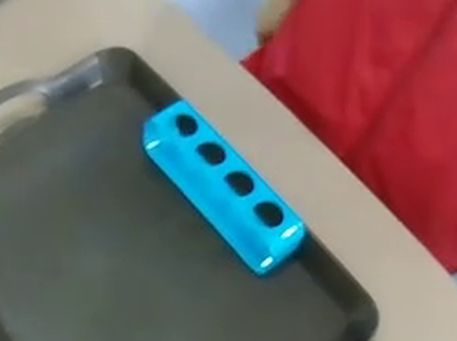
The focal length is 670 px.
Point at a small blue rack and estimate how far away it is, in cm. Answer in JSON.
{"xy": [188, 149], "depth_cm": 58.0}
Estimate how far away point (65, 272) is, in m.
0.596
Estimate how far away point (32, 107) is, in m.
0.660
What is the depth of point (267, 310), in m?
0.582
